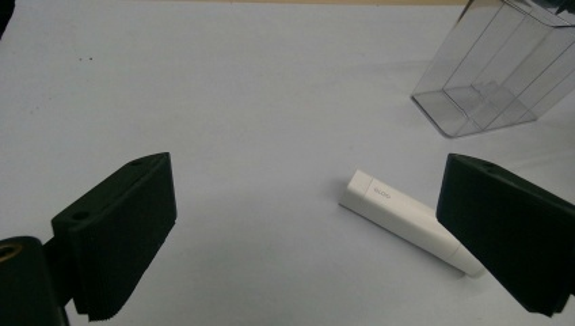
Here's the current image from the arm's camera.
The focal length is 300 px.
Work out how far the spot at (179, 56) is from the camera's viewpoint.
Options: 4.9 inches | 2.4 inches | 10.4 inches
10.4 inches

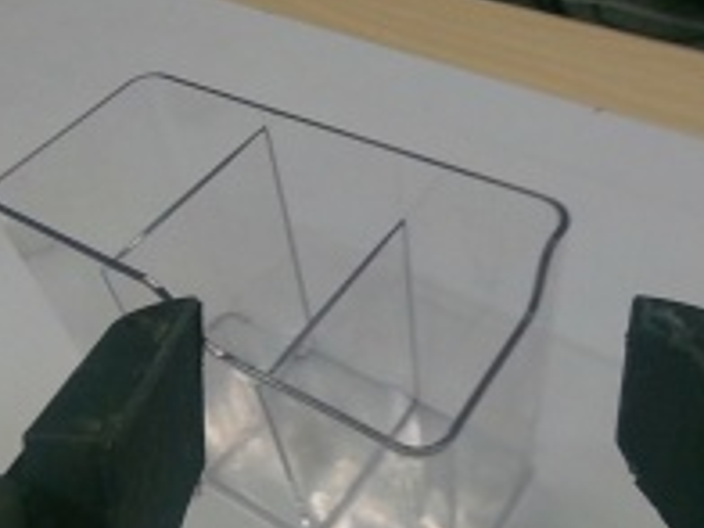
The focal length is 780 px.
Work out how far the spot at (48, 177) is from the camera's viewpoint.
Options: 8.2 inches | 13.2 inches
8.2 inches

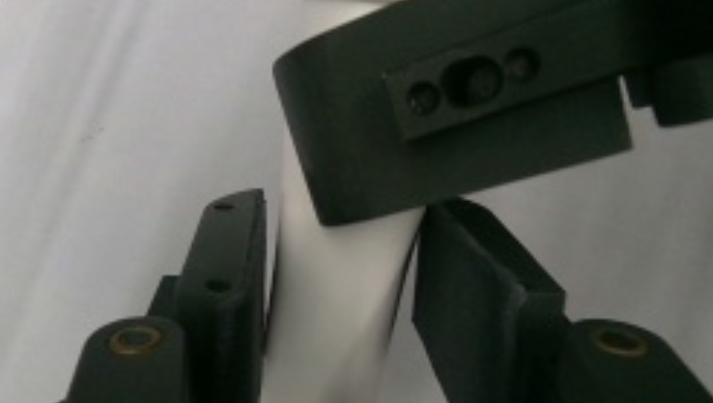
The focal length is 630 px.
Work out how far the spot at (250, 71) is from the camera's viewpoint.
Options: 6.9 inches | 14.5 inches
6.9 inches

